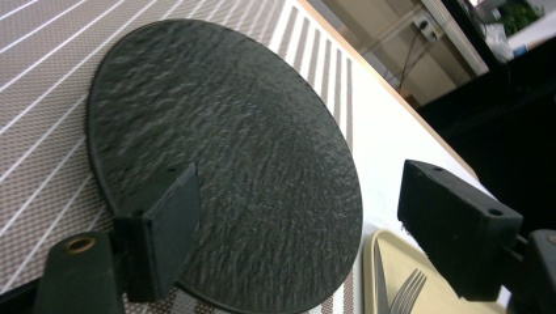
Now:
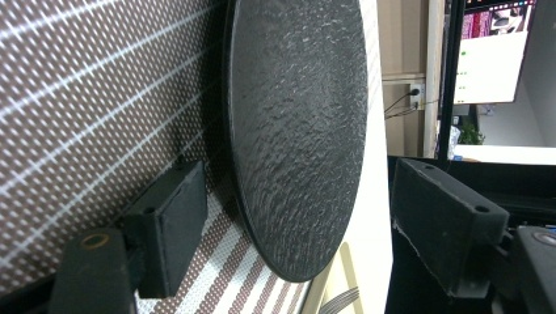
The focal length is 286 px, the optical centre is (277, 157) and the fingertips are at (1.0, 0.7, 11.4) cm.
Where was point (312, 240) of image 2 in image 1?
[318, 259]
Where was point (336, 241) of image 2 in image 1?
[353, 244]
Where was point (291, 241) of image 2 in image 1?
[285, 276]
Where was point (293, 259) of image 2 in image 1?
[291, 292]
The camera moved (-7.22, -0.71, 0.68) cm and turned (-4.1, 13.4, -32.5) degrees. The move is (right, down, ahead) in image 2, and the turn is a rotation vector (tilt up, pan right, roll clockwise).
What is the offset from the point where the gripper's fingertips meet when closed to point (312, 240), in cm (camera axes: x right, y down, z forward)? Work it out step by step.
Match in image 1: (318, 259)
Lens distortion: small
Corrected for the turn = (318, 259) rotated by (4.1, -13.4, 32.5) degrees = (199, 226)
Shift in x = 199 - 312 = -113 px
Pixels from centre = 199 - 277 = -78 px
Depth = (focal length * move right - pixels from centre * move ahead) / shift = (286 * (-7.22) - (-78) * 0.68) / (-113) = (-2064.92 - (-53.04)) / (-113) = -2011.88 / (-113) = 17.8 cm
Right of the camera = (x - centre x) * depth / focal length = (312 - 277) * 17.8 / 286 = 2.2 cm
Down from the camera = (y - centre y) * depth / focal length = (240 - 157) * 17.8 / 286 = 5.2 cm
From the fingertips = (right, down, depth) - fingertips = (2.2, 5.2, 17.8) - (1.0, 0.7, 11.4) = (1.2, 4.5, 6.4) cm
Between the fingers? no
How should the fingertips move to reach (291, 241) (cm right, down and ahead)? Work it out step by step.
Match in image 1: (285, 276)
Lens distortion: small
Corrected for the turn = (285, 276) rotated by (4.1, -13.4, 32.5) degrees = (160, 225)
Shift in x = 160 - 291 = -131 px
Pixels from centre = 160 - 277 = -117 px
Depth = (focal length * move right - pixels from centre * move ahead) / shift = (286 * (-7.22) - (-117) * 0.68) / (-131) = (-2064.92 - (-79.56)) / (-131) = -1985.36 / (-131) = 15.2 cm
Right of the camera = (x - centre x) * depth / focal length = (291 - 277) * 15.2 / 286 = 0.7 cm
Down from the camera = (y - centre y) * depth / focal length = (241 - 157) * 15.2 / 286 = 4.5 cm
From the fingertips = (right, down, depth) - fingertips = (0.7, 4.5, 15.2) - (1.0, 0.7, 11.4) = (-0.3, 3.8, 3.8) cm
Between the fingers? no
